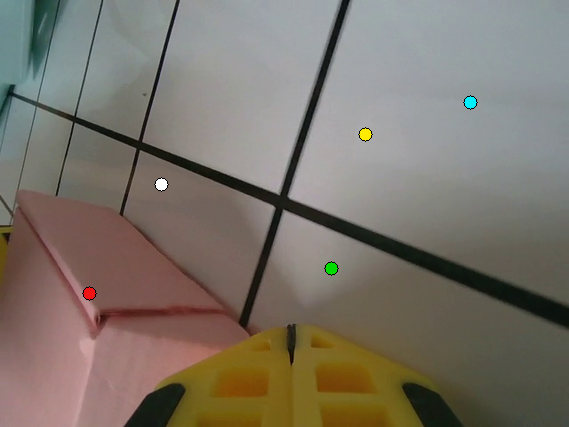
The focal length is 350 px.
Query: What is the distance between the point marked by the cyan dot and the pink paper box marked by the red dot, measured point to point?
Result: 0.105 meters
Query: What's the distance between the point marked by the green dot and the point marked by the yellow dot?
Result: 0.037 meters
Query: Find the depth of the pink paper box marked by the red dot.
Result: 0.093 meters
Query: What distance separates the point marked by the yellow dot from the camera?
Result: 0.093 meters
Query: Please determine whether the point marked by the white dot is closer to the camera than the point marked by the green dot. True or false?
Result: false
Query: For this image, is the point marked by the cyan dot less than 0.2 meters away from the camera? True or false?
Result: true
